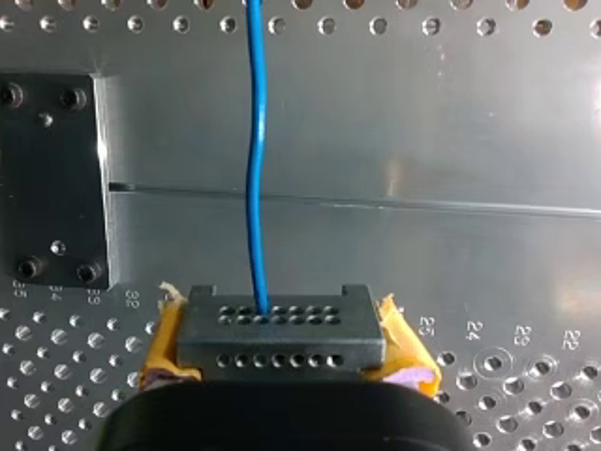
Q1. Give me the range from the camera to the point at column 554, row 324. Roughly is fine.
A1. About 0.25 m

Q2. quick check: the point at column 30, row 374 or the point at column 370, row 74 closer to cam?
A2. The point at column 370, row 74

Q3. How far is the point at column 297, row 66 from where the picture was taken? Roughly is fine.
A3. About 0.23 m

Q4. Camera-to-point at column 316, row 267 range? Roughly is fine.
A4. About 0.25 m

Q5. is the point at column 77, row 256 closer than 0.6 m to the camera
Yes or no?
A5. Yes

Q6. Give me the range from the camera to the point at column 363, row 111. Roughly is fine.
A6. About 0.23 m

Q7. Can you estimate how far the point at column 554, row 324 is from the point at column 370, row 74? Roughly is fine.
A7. About 0.13 m

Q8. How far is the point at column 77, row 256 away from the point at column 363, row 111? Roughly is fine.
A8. About 0.15 m

